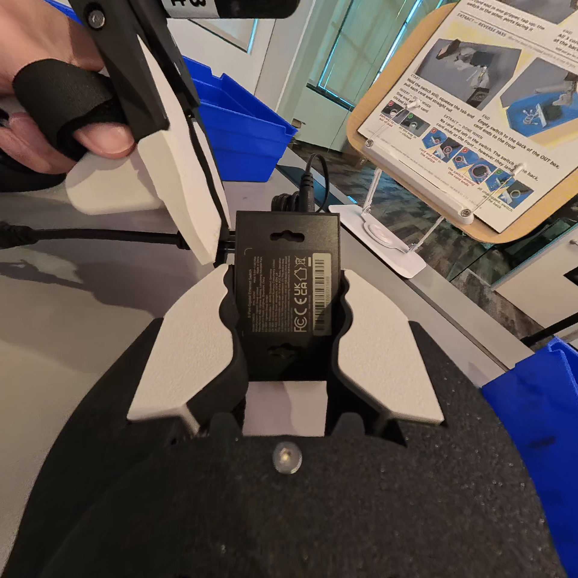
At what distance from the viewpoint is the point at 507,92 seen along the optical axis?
34.2cm

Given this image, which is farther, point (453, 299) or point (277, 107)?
point (277, 107)

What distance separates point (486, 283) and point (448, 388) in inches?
169.99

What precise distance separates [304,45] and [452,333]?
3.69 m

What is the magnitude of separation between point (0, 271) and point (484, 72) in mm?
598

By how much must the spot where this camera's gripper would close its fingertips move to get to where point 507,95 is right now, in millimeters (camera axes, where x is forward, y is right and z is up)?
(200, 309, 263)

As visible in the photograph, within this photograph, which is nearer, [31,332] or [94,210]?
[94,210]

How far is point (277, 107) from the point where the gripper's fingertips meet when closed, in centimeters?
355.9

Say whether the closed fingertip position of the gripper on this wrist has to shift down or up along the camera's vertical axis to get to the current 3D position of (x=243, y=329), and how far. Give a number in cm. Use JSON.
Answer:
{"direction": "down", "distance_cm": 3.0}

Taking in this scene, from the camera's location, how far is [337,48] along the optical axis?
11.608 feet

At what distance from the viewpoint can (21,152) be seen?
12.5 cm

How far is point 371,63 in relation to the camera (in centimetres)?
421.6

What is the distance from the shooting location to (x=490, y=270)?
399.3cm

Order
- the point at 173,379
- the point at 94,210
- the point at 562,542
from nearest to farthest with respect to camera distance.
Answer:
the point at 173,379 → the point at 94,210 → the point at 562,542

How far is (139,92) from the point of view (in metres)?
0.09

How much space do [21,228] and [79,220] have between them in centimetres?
8.9

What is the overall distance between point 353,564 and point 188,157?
0.14m

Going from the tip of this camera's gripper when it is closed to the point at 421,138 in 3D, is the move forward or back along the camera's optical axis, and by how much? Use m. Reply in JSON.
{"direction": "forward", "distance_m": 0.246}

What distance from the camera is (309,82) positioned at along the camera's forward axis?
3617 mm

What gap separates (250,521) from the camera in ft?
0.13

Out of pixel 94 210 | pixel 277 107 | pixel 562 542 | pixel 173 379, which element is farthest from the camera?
pixel 277 107

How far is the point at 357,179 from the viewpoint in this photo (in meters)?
4.47

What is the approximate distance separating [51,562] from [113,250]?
0.748 ft

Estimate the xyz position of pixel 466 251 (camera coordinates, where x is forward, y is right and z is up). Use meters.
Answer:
(4.186, 3.058, 0.647)

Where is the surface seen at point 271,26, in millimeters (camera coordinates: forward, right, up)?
(2683, -188, 2906)

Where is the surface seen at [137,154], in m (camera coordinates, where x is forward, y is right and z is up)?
(0.107, -0.067, 0.059)

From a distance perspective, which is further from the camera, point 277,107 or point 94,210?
point 277,107
